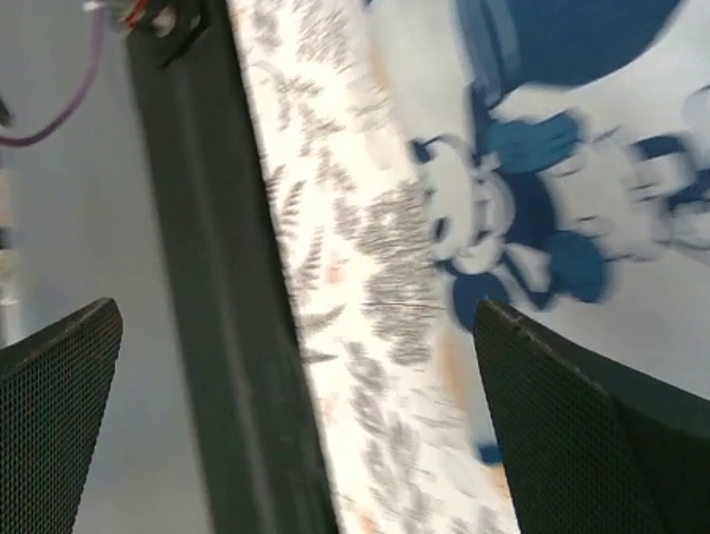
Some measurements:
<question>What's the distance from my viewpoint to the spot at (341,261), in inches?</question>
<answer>Somewhere near 12.7 in.</answer>
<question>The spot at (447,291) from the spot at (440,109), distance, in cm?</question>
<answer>Looks like 6.8 cm.</answer>
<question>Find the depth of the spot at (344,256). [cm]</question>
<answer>Close to 32.0 cm.</answer>
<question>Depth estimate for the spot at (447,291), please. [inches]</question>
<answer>That's 9.4 in.</answer>
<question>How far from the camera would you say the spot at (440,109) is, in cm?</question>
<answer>I'd say 22.9 cm.</answer>
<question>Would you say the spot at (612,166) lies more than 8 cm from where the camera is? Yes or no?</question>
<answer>yes</answer>
